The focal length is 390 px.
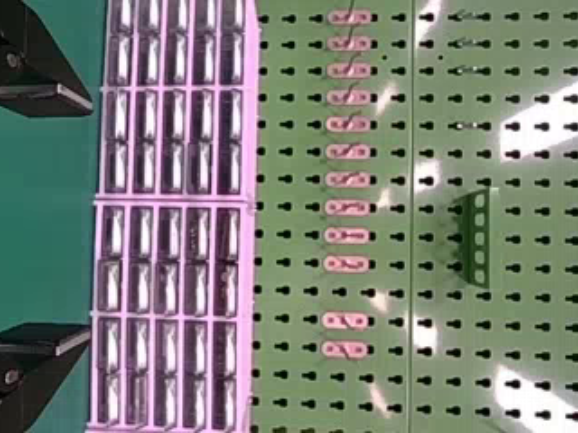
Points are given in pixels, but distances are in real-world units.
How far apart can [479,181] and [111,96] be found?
0.624 meters

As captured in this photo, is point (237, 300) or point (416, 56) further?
point (416, 56)

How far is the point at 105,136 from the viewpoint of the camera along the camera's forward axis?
55.2 cm

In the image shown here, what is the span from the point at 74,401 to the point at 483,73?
0.844 m

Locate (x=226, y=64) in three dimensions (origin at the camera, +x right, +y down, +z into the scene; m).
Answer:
(-0.091, -0.221, 0.560)

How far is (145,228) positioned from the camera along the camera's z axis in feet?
1.785

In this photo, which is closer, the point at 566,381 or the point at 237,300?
the point at 237,300

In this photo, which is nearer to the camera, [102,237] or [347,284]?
[102,237]

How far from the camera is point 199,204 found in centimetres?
54.4

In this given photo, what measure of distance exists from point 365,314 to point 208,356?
288 mm

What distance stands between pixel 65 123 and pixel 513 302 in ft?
2.445

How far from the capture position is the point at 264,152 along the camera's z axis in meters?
0.714

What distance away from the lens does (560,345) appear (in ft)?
2.231

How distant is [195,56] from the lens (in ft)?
1.843

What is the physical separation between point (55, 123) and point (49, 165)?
5.2 centimetres

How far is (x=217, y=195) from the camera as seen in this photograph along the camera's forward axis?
0.545m

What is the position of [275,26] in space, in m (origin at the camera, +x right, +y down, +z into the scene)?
(-0.026, -0.349, 0.715)

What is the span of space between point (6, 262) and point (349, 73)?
0.599 metres

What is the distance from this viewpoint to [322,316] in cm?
68.5

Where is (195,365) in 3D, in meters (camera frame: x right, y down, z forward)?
(-0.132, 0.211, 0.541)

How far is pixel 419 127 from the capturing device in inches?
27.78
